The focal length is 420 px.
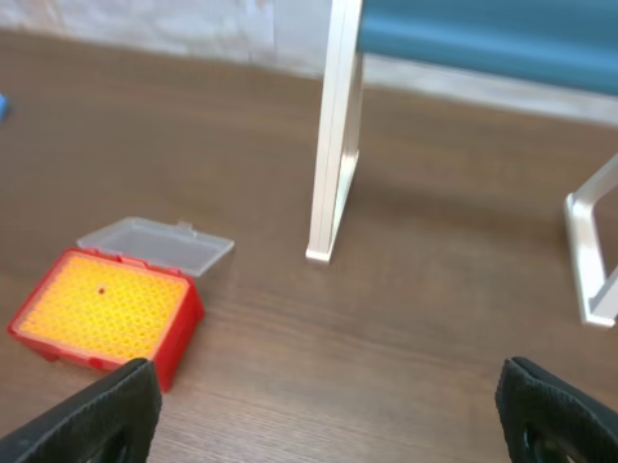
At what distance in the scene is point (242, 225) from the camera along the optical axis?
0.48 meters

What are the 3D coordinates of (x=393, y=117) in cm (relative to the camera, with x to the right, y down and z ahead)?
(12.1, -16.2, 59.7)

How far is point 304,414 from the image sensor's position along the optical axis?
356mm

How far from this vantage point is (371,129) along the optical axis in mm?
581

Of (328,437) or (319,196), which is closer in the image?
(328,437)

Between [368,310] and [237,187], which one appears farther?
[237,187]

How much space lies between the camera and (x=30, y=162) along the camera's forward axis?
53.3cm

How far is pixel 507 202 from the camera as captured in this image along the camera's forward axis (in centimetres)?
50.4

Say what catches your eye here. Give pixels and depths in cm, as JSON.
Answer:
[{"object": "tip box", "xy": [111, 309], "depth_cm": 35.1}]

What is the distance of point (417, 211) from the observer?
0.49m

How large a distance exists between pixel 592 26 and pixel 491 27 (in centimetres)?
6.3

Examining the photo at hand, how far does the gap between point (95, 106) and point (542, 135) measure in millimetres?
629

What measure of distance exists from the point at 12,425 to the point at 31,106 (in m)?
0.44

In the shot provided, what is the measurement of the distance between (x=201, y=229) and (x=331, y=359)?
0.20 metres

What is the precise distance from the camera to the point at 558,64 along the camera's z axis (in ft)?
0.92

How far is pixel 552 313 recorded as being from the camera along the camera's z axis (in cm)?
41.4

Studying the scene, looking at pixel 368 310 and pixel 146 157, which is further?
pixel 146 157

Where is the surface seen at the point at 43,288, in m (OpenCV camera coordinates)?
(-0.222, 0.048, 0.360)
